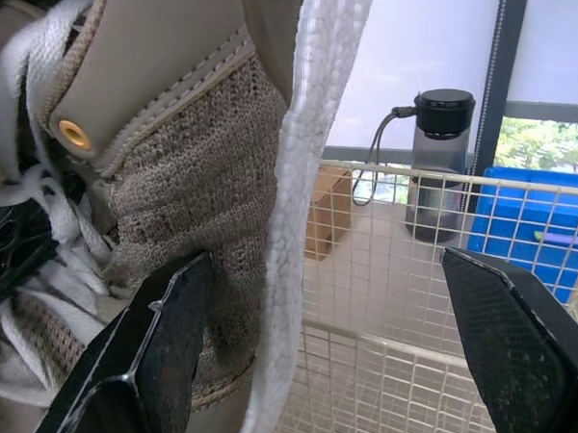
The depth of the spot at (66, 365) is 10.3 cm.
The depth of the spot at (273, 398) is 11.2 cm.
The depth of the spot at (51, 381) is 10.0 cm.
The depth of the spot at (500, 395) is 7.5 cm.
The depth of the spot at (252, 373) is 10.9 cm.
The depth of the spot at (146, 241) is 9.5 cm.
